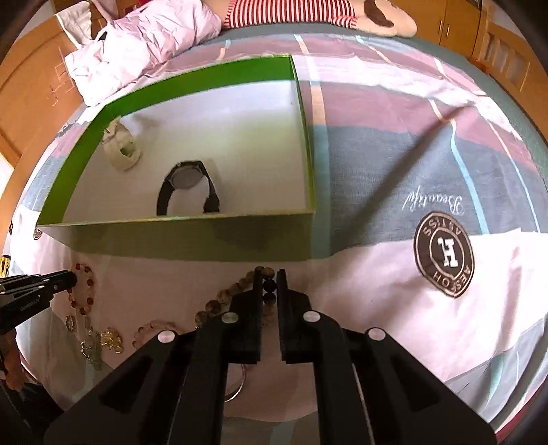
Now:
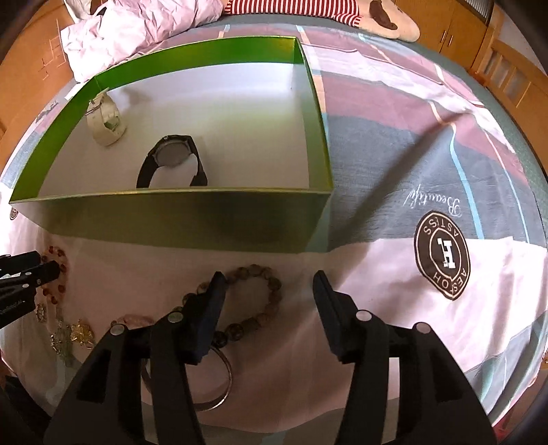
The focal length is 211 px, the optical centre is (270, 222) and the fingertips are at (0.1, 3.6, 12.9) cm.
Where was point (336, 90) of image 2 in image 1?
[335, 100]
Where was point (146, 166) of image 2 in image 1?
[163, 191]
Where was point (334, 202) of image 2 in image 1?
[335, 211]
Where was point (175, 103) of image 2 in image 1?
[184, 126]
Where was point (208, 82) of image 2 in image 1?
[214, 103]
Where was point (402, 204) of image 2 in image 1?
[401, 208]
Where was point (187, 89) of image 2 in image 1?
[195, 111]
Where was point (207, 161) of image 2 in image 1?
[217, 182]
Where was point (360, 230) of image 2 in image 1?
[360, 235]
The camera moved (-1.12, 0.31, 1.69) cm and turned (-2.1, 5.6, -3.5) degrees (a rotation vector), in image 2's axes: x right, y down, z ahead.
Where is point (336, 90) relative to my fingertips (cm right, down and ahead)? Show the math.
In image 1: (335, 100)
Lens distortion: noticeable, but triangulation still works here
Without the rotation = (335, 100) rotated by (2.1, -5.6, 3.5) degrees = (322, 97)
Parallax in x = 322 - 336 = -14 px
Pixels from centre = 322 - 270 = 52 px
Depth = (focal length * move right - pixels from centre * move ahead) / parallax = (211 * (-1.12) - 52 * 1.69) / (-14) = (-236.32 - 87.88) / (-14) = -324.2 / (-14) = 23.2 cm
Right of the camera ~ 8.7 cm
Down from the camera ~ -17.7 cm
From the fingertips = (right, down, depth) - fingertips = (8.7, -17.7, 23.2) - (0.1, 3.6, 12.9) = (8.6, -21.3, 10.3) cm
Would the fingertips close on that exact spot? no
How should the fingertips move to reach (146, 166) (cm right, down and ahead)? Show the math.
In image 1: (163, 191)
Lens distortion: too large to triangulate
Depth ~ 14.0 cm
Right of the camera ~ -9.7 cm
Down from the camera ~ -4.4 cm
From the fingertips = (right, down, depth) - fingertips = (-9.7, -4.4, 14.0) - (0.1, 3.6, 12.9) = (-9.8, -8.0, 1.1) cm
Would the fingertips close on that exact spot? no
